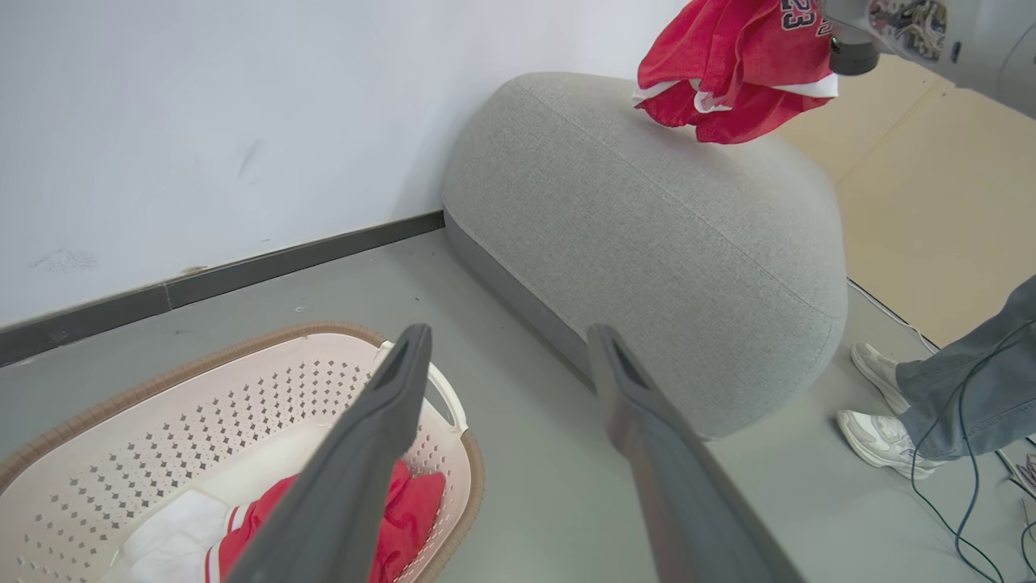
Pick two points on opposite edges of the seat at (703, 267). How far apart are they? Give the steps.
Real size: about 56.0 cm
Edge pixels: (459, 137), (840, 340)
Apparent size = sqrt((840 - 459)^2 + (340 - 137)^2) = 432 px
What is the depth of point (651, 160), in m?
0.473
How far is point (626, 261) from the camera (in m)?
0.485
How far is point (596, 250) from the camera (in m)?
0.505
